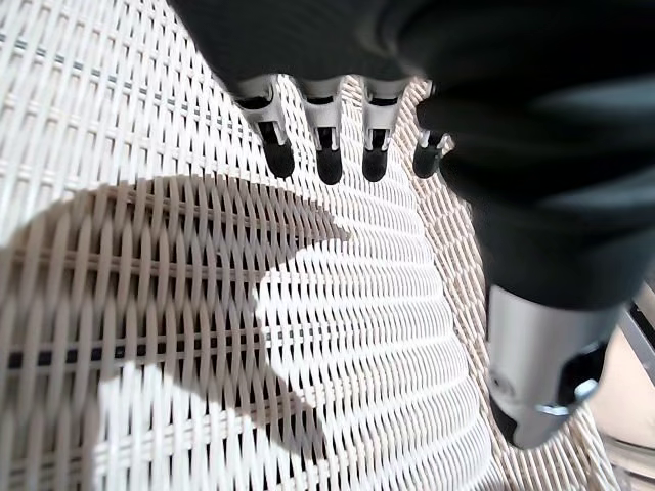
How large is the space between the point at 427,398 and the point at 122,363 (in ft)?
0.567

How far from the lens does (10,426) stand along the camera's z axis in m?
0.078

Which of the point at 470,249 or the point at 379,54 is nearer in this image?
the point at 379,54

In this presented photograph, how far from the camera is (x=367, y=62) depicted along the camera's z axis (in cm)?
6.8

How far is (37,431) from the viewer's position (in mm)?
81

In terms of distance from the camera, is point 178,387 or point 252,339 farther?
point 252,339

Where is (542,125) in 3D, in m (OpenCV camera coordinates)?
(0.029, -0.019, 0.045)

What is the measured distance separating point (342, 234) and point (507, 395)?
14.5cm

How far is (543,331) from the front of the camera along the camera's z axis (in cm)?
6.1

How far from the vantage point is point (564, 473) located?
0.208m

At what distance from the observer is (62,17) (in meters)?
0.122

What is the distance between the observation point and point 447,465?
0.633 ft

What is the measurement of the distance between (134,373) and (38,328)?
2.8 cm

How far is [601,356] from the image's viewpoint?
0.063m

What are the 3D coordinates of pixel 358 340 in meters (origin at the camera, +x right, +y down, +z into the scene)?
(0.014, 0.044, 0.184)

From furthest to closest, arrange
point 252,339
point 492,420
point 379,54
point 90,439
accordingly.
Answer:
1. point 492,420
2. point 252,339
3. point 90,439
4. point 379,54

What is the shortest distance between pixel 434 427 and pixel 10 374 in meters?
0.200

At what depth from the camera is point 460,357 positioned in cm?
24.6

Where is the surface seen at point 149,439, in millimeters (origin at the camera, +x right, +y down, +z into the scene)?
(-56, 53, 98)

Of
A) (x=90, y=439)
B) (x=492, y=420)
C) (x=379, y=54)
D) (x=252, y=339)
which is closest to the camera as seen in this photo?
(x=379, y=54)

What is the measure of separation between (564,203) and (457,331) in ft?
0.752

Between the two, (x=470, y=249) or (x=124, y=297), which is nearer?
(x=124, y=297)

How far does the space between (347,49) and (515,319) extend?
0.064 metres
